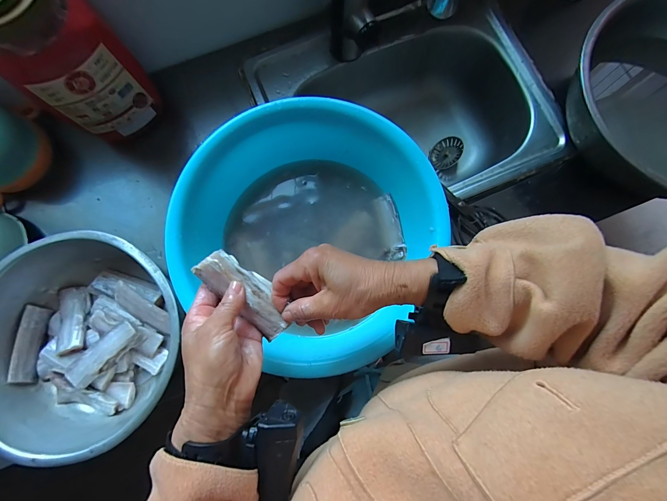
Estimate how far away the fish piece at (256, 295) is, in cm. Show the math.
Edges: (206, 256), (287, 327)
Actual size ~ 10.5 cm
Apparent size = sqrt((287 - 206)**2 + (327 - 256)**2) = 108 px
Focal length ~ 290 px
Distance from the camera = focal length * actual size / apparent size = 290 * 10.5 / 108 = 28.2 cm
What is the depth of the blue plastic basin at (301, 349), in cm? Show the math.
Edges: (163, 239), (449, 237)
Actual size ~ 39.0 cm
Apparent size = sqrt((449 - 163)**2 + (239 - 237)**2) = 286 px
Distance from the camera = focal length * actual size / apparent size = 290 * 39.0 / 286 = 39.5 cm
